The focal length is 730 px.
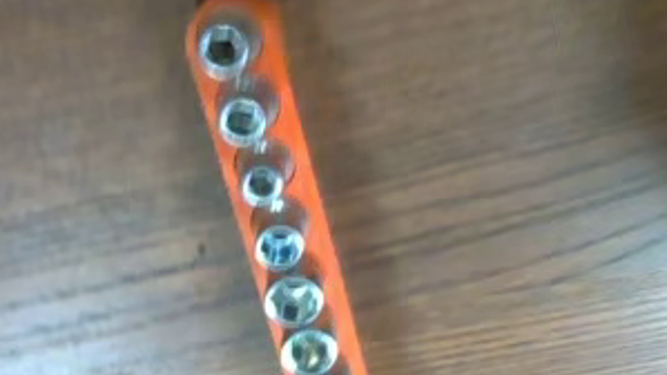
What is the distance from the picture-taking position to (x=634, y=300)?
16.5 cm

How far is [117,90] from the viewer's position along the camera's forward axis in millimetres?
147

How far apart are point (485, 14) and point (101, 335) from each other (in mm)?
111

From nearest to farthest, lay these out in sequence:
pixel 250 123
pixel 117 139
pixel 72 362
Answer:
pixel 250 123 → pixel 117 139 → pixel 72 362

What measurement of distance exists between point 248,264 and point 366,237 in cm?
2.7

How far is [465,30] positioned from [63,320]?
0.358 ft

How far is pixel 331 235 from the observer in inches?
6.26

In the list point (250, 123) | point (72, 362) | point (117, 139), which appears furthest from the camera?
point (72, 362)

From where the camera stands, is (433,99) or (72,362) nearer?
(433,99)

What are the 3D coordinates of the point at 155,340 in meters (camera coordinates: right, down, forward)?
(-0.040, 0.035, 0.171)

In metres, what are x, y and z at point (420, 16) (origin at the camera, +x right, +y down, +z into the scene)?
(0.017, -0.033, 0.139)

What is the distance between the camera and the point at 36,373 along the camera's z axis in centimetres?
17.6

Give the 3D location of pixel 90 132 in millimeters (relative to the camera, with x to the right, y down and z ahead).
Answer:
(-48, -11, 150)

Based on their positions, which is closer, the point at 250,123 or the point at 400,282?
the point at 250,123

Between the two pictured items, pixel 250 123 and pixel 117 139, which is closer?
pixel 250 123

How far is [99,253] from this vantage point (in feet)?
0.53

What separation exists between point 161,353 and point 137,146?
0.169ft

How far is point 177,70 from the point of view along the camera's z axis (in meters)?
0.14

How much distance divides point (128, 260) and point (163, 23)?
53 mm

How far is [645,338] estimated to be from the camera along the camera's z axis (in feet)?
0.56

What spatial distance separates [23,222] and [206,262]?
0.04 m

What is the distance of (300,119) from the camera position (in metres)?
0.15

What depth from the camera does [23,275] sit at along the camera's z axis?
6.48 inches
